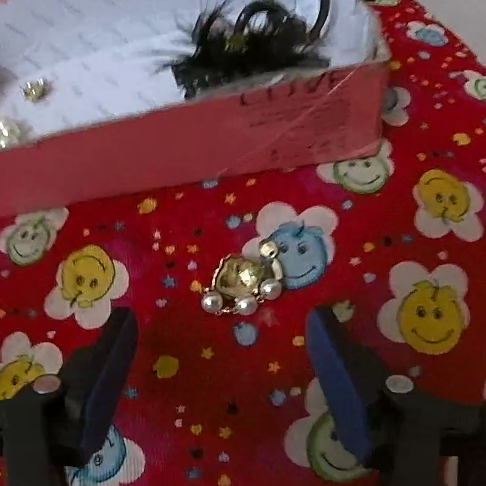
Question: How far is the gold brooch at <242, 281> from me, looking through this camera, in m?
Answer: Depth: 0.136 m.

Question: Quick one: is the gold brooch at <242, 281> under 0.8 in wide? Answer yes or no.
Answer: no

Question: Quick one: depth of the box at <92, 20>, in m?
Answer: 0.245 m or so.

